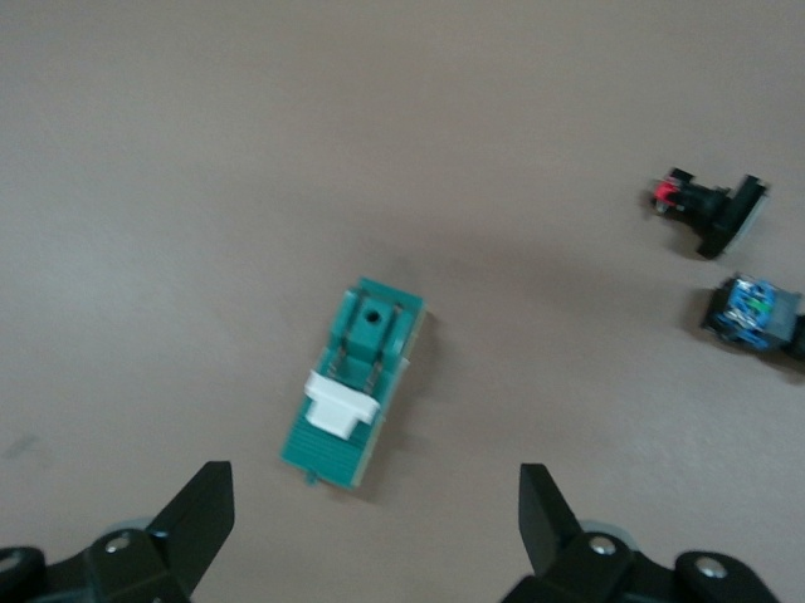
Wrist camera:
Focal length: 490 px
Would you mind estimating how wide the switch at (359, 383) is in inches?
about 1.9 inches
Let me know the length of the switch at (359, 383). [inches]
about 4.7 inches
Tell me the distance from the viewpoint to the switch at (359, 383). [inches]
about 10.9 inches
